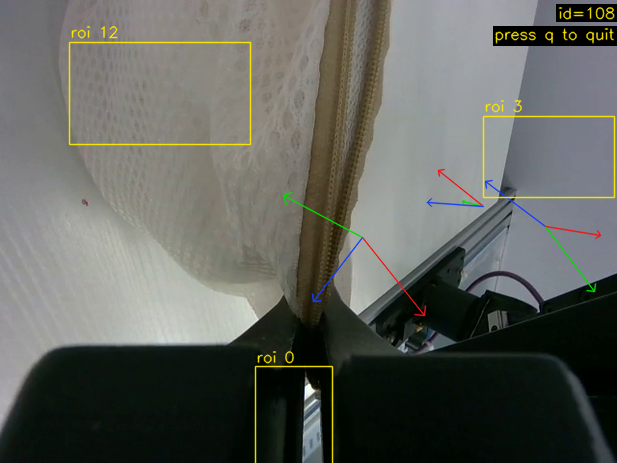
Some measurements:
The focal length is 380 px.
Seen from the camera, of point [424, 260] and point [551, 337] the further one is point [424, 260].
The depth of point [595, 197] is 579mm.
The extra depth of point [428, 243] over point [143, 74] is 334mm.
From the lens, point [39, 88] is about 148mm away.
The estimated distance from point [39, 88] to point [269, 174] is 115mm.
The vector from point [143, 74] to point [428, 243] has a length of 397mm.
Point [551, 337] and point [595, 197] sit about 587mm from each other.
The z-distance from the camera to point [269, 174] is 102mm.
